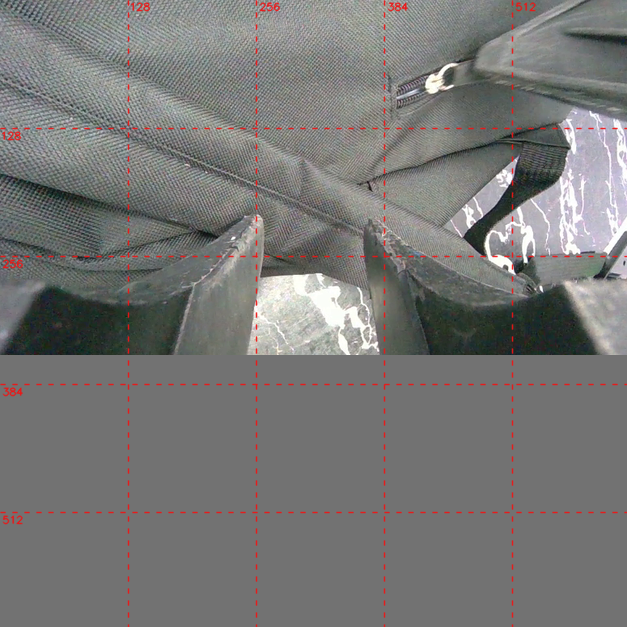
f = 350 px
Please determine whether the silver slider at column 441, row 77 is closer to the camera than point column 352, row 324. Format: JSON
{"answer": true}
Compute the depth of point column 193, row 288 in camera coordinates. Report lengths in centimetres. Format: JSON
{"answer_cm": 7.3}
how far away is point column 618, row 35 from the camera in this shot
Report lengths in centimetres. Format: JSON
{"answer_cm": 13.5}
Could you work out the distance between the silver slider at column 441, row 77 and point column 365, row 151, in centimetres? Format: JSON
{"answer_cm": 5.2}
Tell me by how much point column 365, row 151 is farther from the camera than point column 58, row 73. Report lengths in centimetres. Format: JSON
{"answer_cm": 6.6}
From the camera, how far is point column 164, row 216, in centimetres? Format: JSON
{"answer_cm": 12.3}
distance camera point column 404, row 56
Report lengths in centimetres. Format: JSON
{"answer_cm": 15.2}
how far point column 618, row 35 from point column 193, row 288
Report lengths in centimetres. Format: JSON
{"answer_cm": 17.6}
